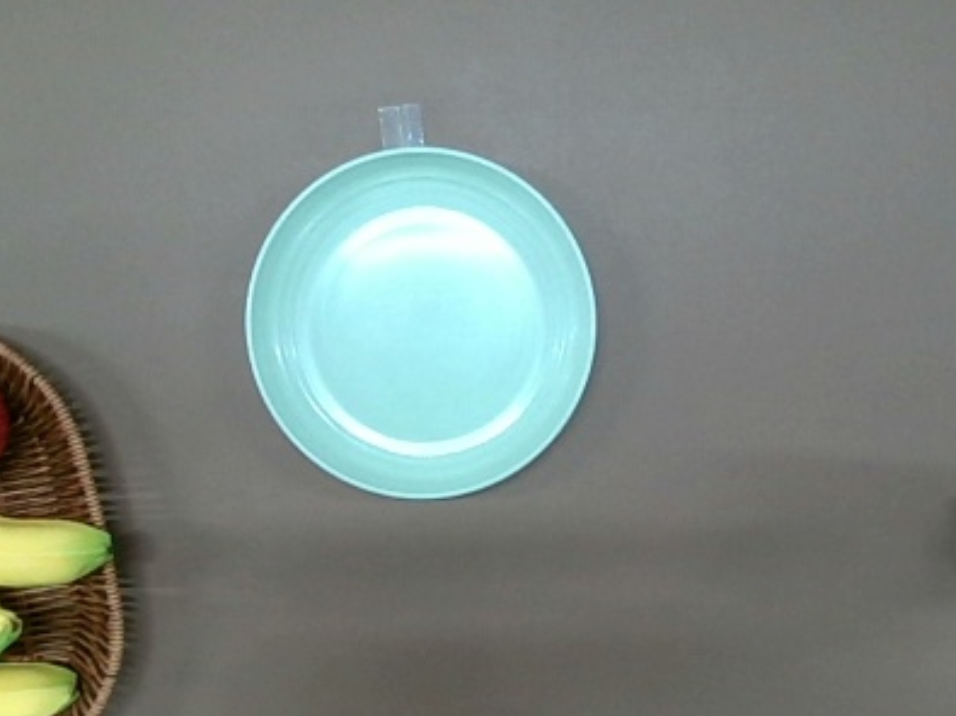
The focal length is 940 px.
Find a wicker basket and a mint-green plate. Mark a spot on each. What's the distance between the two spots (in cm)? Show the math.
Wicker basket: pixel (42, 480), depth ≈ 55.9 cm
Mint-green plate: pixel (422, 313), depth ≈ 54.7 cm
Gap in the image plane ≈ 24.8 cm
Depth gap = 55.9 − 54.7 = 1.2 cm
Distance = √(gap in the image plane² + depth gap²) = √(24.8² + 1.2²) = 24.8 cm
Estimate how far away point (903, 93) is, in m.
0.53
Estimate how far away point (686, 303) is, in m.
0.55
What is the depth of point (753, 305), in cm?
54.6
